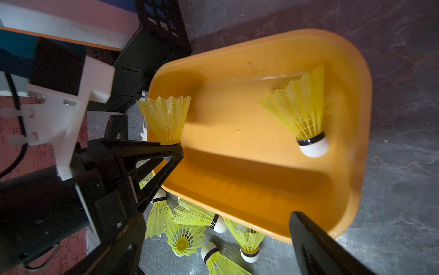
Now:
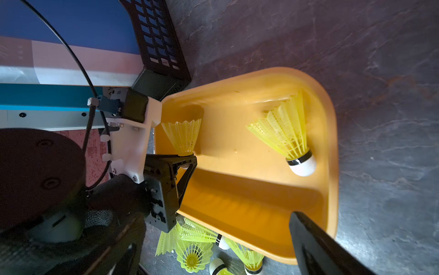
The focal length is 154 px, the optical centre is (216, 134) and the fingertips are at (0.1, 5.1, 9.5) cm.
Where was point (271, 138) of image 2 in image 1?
[286, 114]
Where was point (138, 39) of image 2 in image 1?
out of view
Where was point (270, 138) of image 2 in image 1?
[285, 114]
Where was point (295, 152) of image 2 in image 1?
[309, 131]
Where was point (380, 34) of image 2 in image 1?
[412, 8]
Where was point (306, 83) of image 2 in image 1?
[338, 47]
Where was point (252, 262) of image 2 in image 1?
[251, 244]
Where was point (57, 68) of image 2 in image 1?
[28, 9]
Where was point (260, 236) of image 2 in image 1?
[264, 217]
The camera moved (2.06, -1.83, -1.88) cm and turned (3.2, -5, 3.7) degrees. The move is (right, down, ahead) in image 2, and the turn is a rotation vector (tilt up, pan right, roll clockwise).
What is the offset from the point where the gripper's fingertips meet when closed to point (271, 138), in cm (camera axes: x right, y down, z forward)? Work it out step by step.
Same point in image 1: (286, 114)
Lens distortion: small
Without the rotation = (286, 114) rotated by (-3.2, 5, -3.7) degrees = (301, 117)
Disparity in x = 301 - 271 = 30 px
Pixels from centre = 301 - 216 = 85 px
Depth = (focal length · move right - pixels from centre · move ahead) / disparity = (154 · 2.06 - 85 · (-1.88)) / 30 = (317.24 - (-159.8)) / 30 = 477.04 / 30 = 15.9 cm
Right of the camera = (x - centre x) · depth / focal length = (271 - 216) · 15.9 / 154 = 5.7 cm
Down from the camera = (y - centre y) · depth / focal length = (138 - 134) · 15.9 / 154 = 0.4 cm
From the fingertips = (right, down, depth) - fingertips = (5.7, 0.4, 15.9) - (0.1, 5.1, 9.5) = (5.6, -4.7, 6.4) cm
Between the fingers? no
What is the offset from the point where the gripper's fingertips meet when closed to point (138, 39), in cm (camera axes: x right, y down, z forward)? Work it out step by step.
Same point in image 1: out of view, so can't triangulate
Estimated depth ≈ 23.6 cm
Right of the camera ≈ -11.9 cm
Down from the camera ≈ -13.6 cm
From the fingertips = (right, down, depth) - fingertips = (-11.9, -13.6, 23.6) - (0.1, 5.1, 9.5) = (-12.0, -18.7, 14.1) cm
Between the fingers? no
